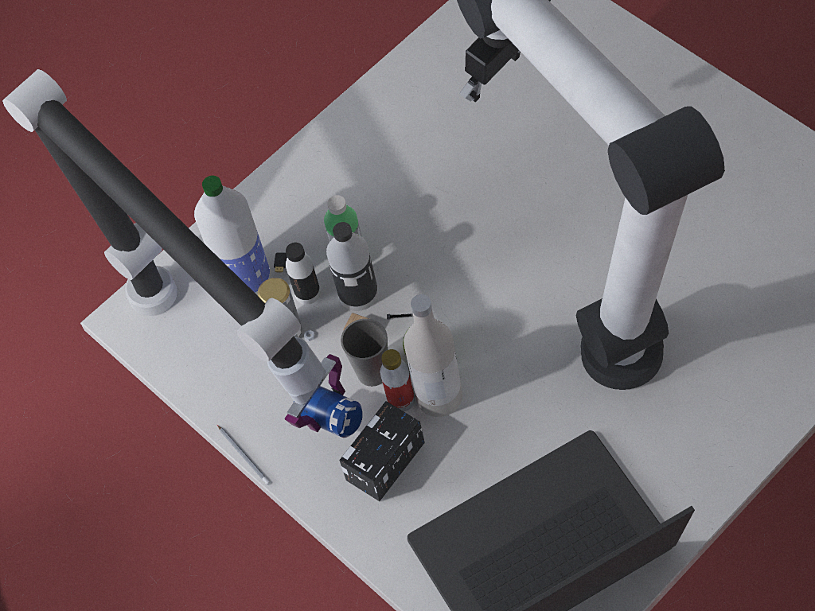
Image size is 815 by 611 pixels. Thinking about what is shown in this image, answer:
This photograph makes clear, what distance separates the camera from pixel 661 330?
8.842 feet

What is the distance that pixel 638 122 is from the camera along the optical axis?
7.141 feet

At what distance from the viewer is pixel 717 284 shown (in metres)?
2.858

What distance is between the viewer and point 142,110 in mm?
3945

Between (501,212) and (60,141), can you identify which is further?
(501,212)

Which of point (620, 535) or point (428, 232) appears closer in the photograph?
point (620, 535)

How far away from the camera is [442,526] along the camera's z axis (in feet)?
8.790

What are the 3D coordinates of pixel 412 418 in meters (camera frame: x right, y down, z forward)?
(0.008, 0.178, 2.705)

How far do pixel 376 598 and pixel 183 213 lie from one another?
1.009m

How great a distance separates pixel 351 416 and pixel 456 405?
194 mm

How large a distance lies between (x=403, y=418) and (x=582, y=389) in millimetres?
302

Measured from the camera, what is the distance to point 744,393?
9.028ft

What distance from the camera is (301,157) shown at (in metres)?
3.080

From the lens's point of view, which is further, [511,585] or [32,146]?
[32,146]

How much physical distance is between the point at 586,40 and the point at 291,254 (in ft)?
2.275

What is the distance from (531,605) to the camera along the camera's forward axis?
2.383m

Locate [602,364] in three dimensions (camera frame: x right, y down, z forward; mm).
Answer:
(308, 94, 2729)
